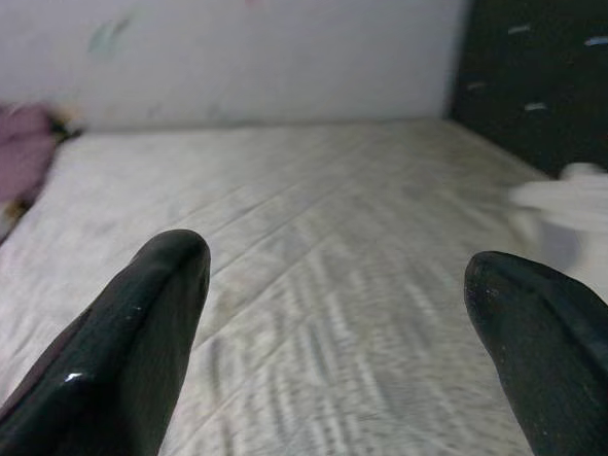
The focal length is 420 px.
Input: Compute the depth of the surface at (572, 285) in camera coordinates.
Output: 7.3cm.
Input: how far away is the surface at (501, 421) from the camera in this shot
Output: 49.9cm.
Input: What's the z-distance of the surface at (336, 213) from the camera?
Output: 91.4cm.
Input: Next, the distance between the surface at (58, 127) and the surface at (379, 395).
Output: 114.7cm.
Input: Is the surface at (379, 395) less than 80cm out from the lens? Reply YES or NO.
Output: YES.
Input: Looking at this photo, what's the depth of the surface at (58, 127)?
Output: 118.9cm.
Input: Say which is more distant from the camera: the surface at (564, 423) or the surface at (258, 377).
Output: The surface at (258, 377).
